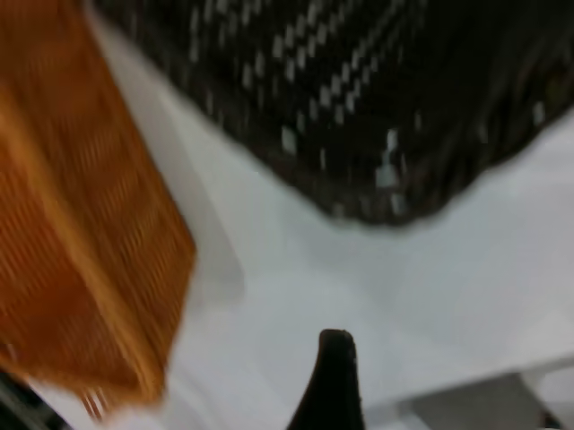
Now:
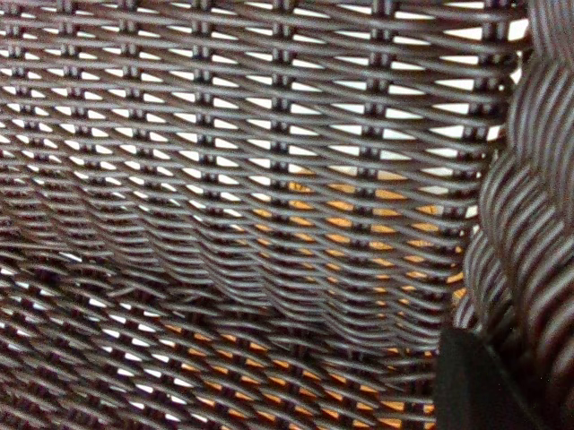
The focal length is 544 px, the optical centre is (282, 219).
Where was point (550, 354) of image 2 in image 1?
on the gripper
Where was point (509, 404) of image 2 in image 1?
on the gripper
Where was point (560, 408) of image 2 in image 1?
on the gripper
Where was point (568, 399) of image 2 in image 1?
on the gripper
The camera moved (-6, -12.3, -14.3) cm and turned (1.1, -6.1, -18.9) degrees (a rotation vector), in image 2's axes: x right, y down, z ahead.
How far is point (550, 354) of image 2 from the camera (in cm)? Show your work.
In image 1: it moves with the camera, so can't triangulate
Depth ≈ 11.1 cm
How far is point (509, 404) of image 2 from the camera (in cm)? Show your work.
In image 1: it moves with the camera, so can't triangulate
Depth ≈ 9.2 cm
